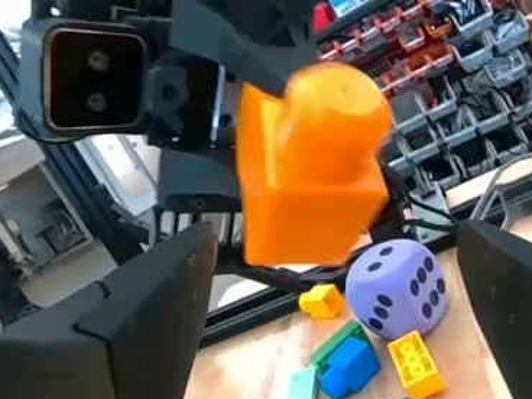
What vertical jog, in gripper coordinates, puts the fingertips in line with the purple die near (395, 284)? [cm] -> The gripper's vertical error to the purple die near (395, 284), expressed in its own frame, is 22.7 cm down.
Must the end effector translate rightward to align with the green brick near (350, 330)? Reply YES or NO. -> YES
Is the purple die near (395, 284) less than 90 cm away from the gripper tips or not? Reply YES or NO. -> YES
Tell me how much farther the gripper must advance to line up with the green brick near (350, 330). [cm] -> The approach depth from the fingertips to the green brick near (350, 330) is about 30.7 cm.
